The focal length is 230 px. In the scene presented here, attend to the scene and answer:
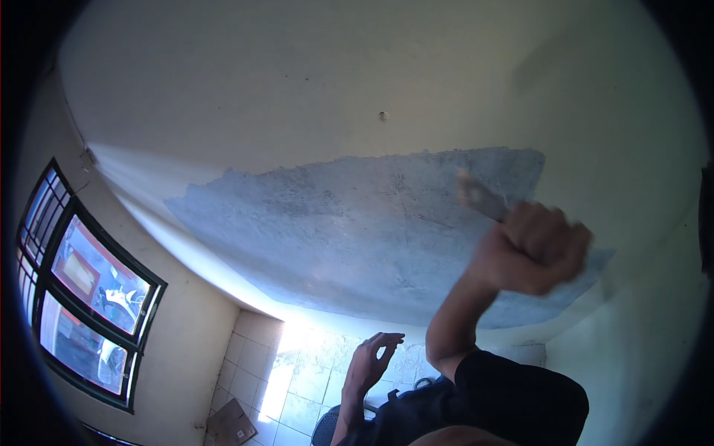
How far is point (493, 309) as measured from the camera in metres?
0.706

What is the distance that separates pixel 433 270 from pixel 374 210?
9.65 inches

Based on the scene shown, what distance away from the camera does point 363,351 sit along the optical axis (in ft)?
1.330

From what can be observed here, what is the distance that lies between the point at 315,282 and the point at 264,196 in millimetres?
434

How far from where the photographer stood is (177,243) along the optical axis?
40.53 inches

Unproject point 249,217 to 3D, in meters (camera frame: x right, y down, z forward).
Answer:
(-0.294, -0.008, 0.530)

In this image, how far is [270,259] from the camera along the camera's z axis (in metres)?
0.711

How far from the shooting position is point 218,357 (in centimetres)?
152.3

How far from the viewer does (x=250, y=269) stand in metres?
0.890

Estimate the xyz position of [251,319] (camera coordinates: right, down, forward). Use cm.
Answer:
(-109.5, 94.9, 188.2)

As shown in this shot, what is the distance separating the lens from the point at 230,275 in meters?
1.063

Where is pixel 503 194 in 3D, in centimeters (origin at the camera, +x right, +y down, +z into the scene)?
(21.6, -4.1, 31.0)

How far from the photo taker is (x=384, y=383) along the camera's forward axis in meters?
1.302

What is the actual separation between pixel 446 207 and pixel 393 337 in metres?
0.290

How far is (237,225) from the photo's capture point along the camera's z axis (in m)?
0.586
